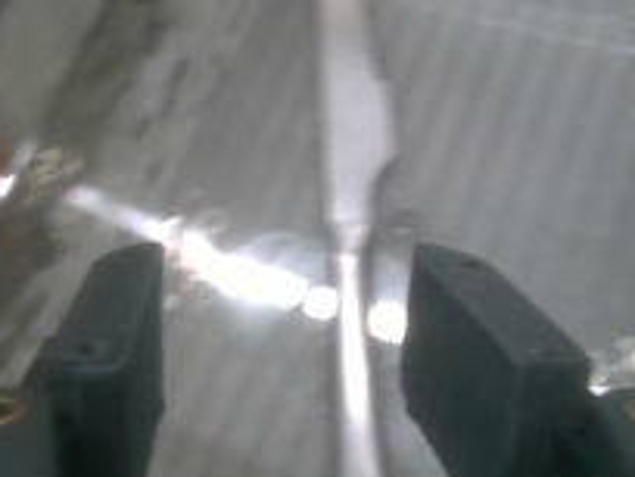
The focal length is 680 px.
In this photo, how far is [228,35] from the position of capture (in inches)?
9.15

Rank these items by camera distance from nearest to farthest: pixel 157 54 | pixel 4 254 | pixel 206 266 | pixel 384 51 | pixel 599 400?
pixel 599 400
pixel 4 254
pixel 157 54
pixel 206 266
pixel 384 51

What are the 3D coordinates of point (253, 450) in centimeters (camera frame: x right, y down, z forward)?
(-1.8, 6.0, 19.0)

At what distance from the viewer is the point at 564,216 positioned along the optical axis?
0.688 ft

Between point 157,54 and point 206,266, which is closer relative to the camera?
point 157,54

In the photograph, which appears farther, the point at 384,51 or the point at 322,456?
the point at 384,51

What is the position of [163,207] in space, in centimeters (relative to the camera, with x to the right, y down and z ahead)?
(-5.0, -1.0, 21.5)

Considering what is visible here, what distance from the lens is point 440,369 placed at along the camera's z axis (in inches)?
3.49

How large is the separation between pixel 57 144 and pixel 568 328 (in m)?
0.145

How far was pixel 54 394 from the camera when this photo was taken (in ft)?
0.224

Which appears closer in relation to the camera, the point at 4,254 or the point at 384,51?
the point at 4,254

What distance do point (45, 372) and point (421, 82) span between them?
18.0cm

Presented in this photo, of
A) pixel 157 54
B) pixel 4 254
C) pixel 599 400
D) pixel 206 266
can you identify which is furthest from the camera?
pixel 206 266

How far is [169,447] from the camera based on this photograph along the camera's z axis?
0.627ft

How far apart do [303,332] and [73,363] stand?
0.134 metres

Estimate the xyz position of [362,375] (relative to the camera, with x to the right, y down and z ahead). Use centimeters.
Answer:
(1.2, 3.9, 19.3)

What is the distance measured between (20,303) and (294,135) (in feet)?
0.341

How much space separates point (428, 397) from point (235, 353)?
11.5 cm

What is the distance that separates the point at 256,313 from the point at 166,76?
3.00 inches

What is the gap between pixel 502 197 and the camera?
21.2cm

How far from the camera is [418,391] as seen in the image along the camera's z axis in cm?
9.5

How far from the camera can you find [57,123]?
146mm

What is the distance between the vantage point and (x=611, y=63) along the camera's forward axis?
22.5cm
